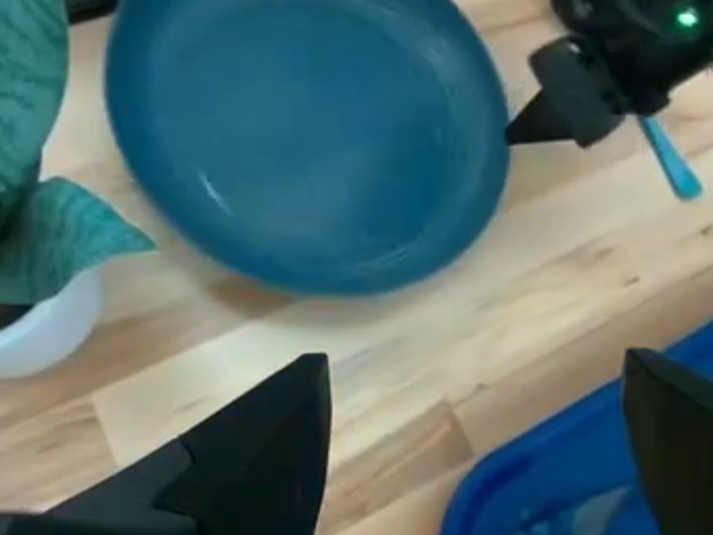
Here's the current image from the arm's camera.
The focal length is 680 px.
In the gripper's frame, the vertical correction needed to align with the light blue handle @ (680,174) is 5.4 centimeters down.
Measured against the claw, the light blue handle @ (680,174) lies right.
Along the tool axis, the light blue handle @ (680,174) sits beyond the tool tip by 40.1 centimeters.
